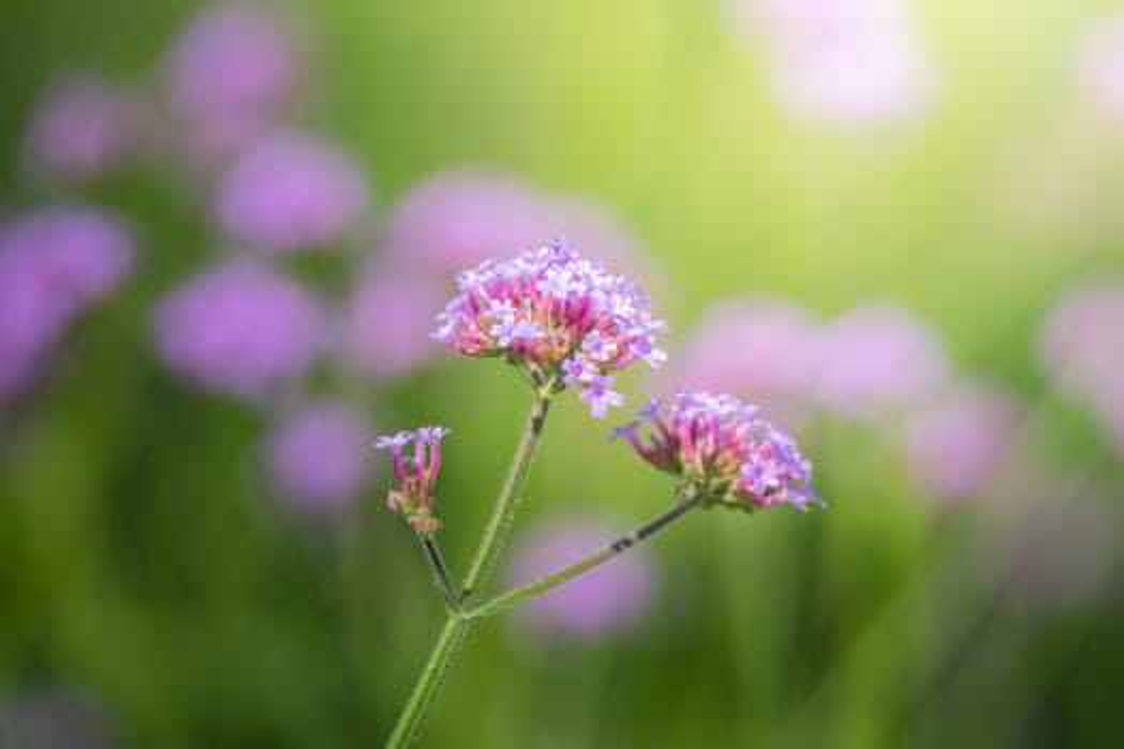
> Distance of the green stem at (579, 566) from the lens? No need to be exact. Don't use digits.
twenty-seven centimetres
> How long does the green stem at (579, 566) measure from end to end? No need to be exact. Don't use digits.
four centimetres
